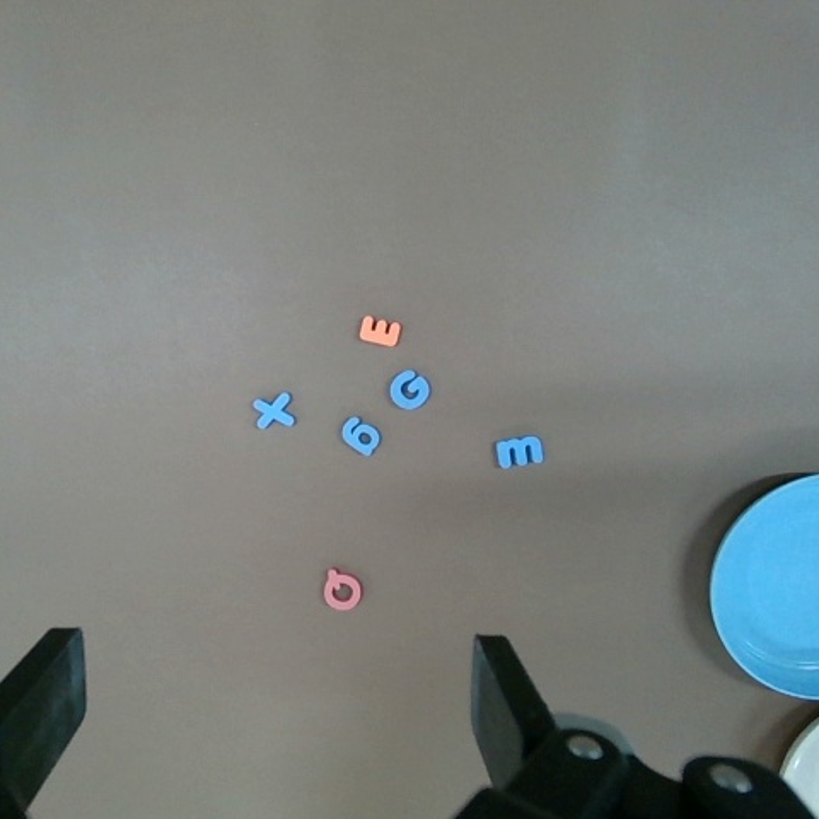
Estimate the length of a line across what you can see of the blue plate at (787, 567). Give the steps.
Real span ≈ 17.9 cm
Edge pixels: (785, 485), (785, 691)
Apparent span = 691 - 485 = 206 px
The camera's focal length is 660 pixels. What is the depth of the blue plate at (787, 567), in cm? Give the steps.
Distance = focal length × real span / apparent span = 660 × 17.9 / 206 = 57.3 cm
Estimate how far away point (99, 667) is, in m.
0.61
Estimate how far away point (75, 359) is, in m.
0.58
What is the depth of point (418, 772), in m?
0.61
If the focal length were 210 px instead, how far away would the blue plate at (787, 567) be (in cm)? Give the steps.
Distance = focal length × real span / apparent span = 210 × 17.9 / 206 = 18.2 cm
